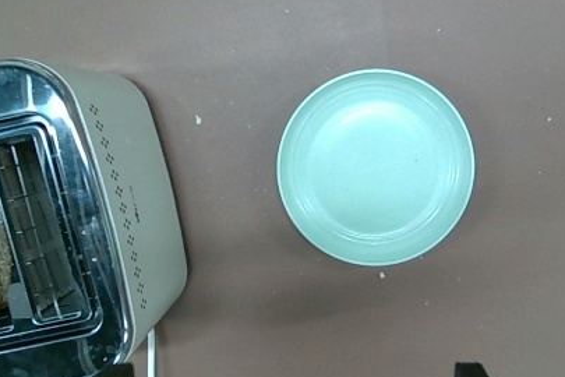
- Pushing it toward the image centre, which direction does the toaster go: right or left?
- Right
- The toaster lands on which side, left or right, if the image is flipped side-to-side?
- Right
